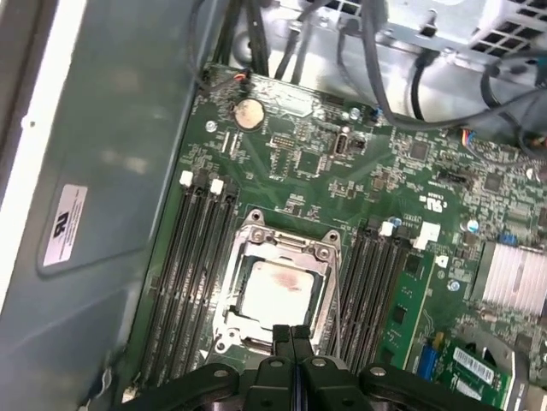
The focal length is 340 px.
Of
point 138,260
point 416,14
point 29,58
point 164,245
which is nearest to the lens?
point 29,58

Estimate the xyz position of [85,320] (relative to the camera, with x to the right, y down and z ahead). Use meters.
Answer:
(-0.091, 0.055, 0.165)

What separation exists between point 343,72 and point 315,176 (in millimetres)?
84

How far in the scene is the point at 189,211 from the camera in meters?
0.234

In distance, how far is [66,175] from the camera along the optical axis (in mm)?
116

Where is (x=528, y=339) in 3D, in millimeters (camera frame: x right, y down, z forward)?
(185, 93, 241)

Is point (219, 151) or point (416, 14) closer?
point (416, 14)

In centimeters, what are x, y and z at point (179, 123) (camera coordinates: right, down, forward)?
(-6.1, -5.7, 22.7)

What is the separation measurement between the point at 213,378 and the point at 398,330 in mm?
154

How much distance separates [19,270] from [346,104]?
0.685ft

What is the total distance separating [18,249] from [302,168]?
0.584ft

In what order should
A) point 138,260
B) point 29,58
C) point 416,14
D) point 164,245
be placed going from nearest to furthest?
point 29,58, point 416,14, point 138,260, point 164,245

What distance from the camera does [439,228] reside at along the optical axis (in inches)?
9.44

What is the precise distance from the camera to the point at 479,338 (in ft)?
0.652

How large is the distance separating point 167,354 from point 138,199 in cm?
11.4

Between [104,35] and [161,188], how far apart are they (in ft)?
0.397

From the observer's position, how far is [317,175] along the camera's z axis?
0.237 meters

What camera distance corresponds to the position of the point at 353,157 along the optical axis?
0.782ft

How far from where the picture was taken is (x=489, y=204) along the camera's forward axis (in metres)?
0.241

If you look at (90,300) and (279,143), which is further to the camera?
(279,143)

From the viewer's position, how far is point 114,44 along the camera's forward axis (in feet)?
0.399

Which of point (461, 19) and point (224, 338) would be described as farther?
point (224, 338)

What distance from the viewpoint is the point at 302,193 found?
0.778 ft
